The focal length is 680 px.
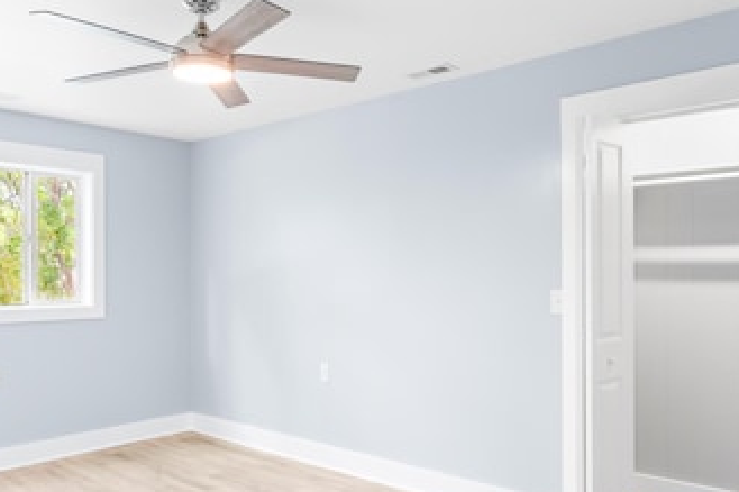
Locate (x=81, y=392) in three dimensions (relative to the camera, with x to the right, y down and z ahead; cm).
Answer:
(-219, 112, 511)

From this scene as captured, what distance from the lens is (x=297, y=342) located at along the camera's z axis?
4951 mm

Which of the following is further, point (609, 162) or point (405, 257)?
point (405, 257)

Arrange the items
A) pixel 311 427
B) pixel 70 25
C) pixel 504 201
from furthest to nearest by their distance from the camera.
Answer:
1. pixel 311 427
2. pixel 504 201
3. pixel 70 25

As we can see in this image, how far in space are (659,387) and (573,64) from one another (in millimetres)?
1948

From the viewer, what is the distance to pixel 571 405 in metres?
3.40

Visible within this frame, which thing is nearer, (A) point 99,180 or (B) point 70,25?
(B) point 70,25

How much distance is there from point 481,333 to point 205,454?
7.88 ft

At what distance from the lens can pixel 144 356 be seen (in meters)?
5.53

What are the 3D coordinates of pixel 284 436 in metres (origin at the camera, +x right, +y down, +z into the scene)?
(-0.64, 1.43, 4.98)

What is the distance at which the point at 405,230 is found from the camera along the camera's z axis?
4311 mm

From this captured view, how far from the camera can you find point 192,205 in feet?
19.2

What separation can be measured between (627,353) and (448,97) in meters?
1.81

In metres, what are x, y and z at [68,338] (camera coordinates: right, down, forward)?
(-2.27, 0.70, 5.08)

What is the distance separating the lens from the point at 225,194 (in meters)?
5.55

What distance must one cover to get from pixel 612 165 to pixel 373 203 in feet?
5.35

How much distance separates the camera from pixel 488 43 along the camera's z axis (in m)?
3.49

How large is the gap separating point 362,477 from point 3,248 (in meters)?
3.07

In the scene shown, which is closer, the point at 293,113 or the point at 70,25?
the point at 70,25

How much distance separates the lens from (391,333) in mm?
4367

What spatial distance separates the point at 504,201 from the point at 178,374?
10.9ft

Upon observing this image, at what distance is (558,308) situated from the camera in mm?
3549

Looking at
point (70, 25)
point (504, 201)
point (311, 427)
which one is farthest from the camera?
point (311, 427)
